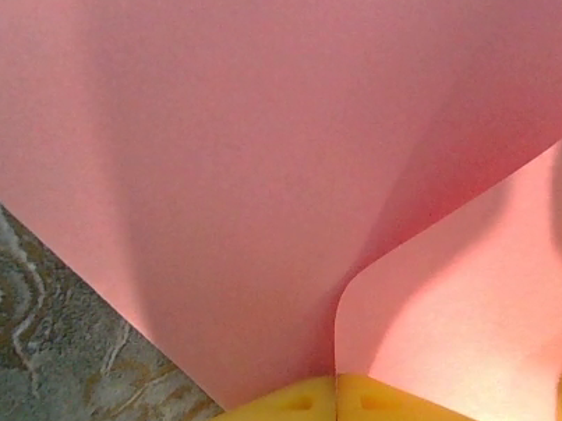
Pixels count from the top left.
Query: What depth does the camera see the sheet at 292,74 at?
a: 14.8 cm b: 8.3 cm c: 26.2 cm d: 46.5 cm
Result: b
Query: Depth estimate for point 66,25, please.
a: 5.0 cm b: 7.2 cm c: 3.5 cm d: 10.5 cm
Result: b
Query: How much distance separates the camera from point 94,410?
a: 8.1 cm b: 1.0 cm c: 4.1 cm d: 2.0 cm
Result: a
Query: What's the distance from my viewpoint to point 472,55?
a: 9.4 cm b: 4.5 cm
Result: a
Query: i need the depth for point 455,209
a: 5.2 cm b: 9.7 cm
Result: b
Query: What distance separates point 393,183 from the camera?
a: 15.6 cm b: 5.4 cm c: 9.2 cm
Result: c
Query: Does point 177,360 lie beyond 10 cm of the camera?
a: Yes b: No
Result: b
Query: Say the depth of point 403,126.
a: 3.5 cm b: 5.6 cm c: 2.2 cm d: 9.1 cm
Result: d
